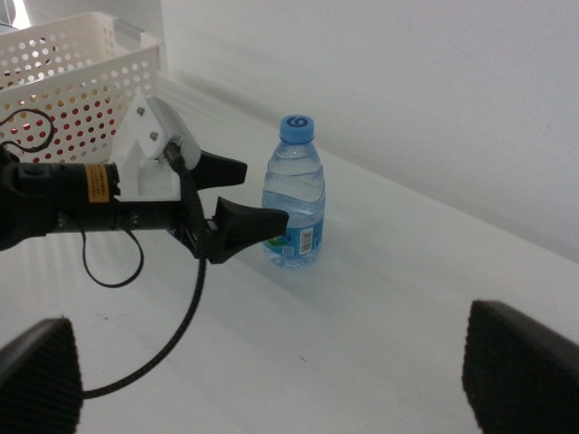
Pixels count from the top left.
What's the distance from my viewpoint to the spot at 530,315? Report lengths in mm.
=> Looks like 573mm.
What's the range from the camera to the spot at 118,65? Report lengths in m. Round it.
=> Around 0.69m.
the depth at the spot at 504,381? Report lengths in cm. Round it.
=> 11cm from the camera.
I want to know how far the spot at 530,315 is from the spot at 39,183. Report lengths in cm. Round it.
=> It comes to 48cm.
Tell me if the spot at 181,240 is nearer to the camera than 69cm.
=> Yes.
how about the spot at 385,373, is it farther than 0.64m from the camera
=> No.
